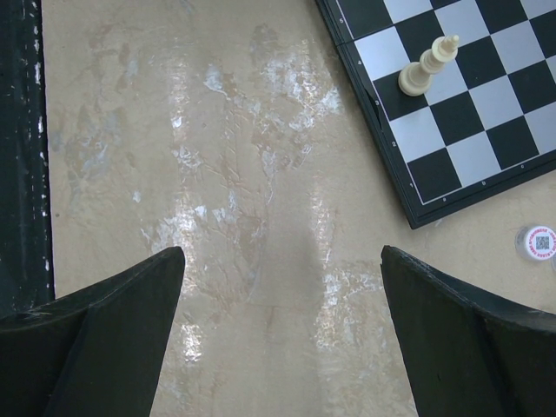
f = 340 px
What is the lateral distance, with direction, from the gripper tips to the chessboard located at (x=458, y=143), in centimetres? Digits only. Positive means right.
14.0
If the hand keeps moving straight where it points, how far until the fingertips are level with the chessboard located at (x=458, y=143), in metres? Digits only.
0.136
